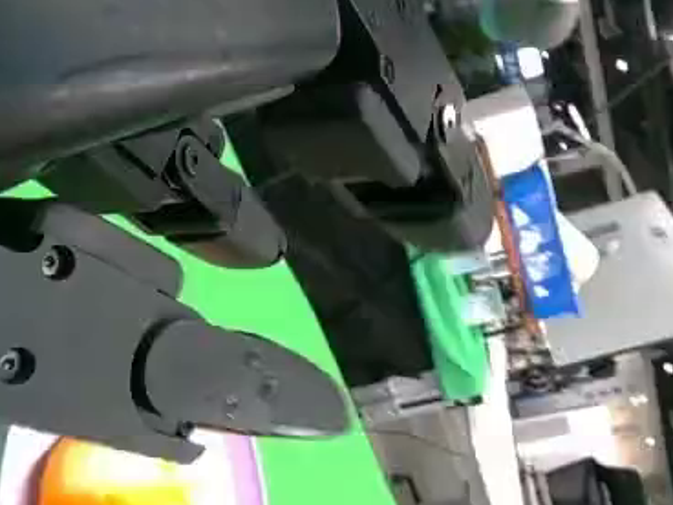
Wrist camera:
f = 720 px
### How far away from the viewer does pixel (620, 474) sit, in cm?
329.8

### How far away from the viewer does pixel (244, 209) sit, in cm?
16.7

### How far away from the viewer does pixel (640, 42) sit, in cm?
640.4

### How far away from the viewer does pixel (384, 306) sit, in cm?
106.0

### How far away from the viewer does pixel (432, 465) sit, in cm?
352.0

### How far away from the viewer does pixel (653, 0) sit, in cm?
627.6

